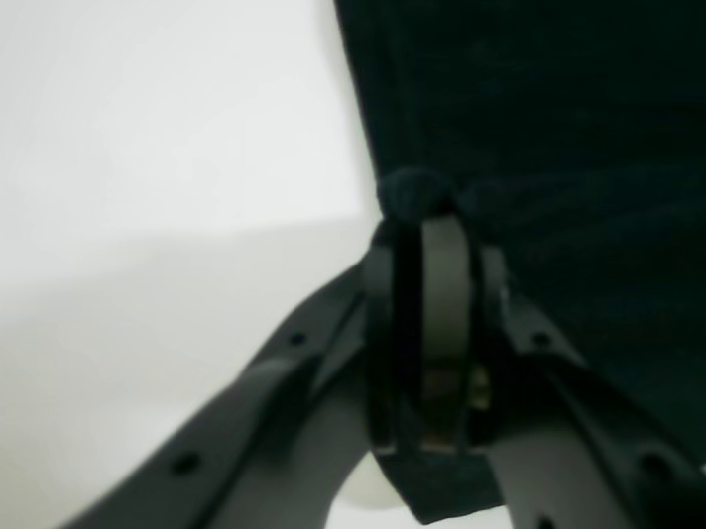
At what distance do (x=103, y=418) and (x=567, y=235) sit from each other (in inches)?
7.13

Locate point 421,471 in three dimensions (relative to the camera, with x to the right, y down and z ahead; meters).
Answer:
(0.024, 0.072, 0.184)

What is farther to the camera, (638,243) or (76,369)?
(76,369)

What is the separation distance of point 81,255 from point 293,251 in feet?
0.267

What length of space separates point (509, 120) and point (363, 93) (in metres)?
0.048

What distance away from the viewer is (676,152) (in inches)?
6.11

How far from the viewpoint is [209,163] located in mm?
204

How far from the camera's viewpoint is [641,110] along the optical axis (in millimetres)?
158

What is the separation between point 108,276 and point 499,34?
163mm

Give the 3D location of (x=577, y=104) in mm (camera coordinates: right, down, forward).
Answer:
(70, -50, 162)

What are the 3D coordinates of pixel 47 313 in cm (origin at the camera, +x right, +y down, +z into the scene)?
(-11.3, 1.9, 21.9)

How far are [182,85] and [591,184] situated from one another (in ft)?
0.482

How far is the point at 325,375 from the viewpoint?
8.1 cm

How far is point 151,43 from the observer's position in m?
0.209

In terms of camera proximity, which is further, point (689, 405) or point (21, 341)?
point (21, 341)

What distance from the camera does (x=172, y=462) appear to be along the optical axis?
0.065m

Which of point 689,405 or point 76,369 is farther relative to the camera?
point 76,369

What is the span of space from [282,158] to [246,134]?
16 mm

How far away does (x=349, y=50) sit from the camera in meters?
0.183

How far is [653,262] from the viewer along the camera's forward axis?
15.6cm

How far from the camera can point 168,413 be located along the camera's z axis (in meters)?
0.209
